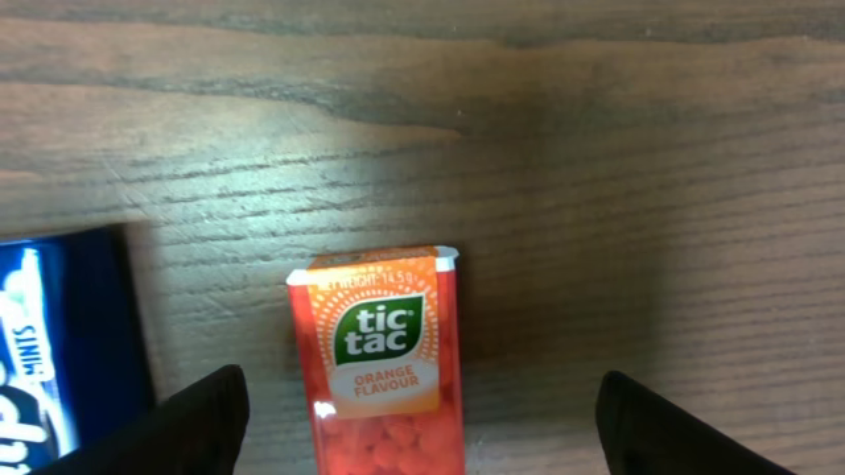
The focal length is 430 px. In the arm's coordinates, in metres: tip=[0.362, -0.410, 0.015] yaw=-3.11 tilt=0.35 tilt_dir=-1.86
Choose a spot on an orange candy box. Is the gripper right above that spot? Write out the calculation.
Orange candy box: pixel (374, 301)
Where the gripper would land: (412, 382)
Error right in the picture ≈ -0.010 m
Error up in the picture ≈ 0.020 m
Picture right, in the arm's axes = (cos(yaw), sin(yaw)) = (cos(-3.11), sin(-3.11)) = (-1.000, -0.032)
Picture up, in the arm's axes = (-sin(yaw), cos(yaw)) = (0.032, -1.000)
Move = error right × picture right + error up × picture up = -0.010 × (-1.000, -0.032) + 0.020 × (0.032, -1.000) = (0.011, -0.020) m
Goal = tip + move = (0.362, -0.410) + (0.011, -0.020) = (0.373, -0.430) m
Length of the move = √(0.011² + (-0.020)²) = 0.023 m
Lined up (within 0.02 m)? 0.023 ≥ 0.02, so no
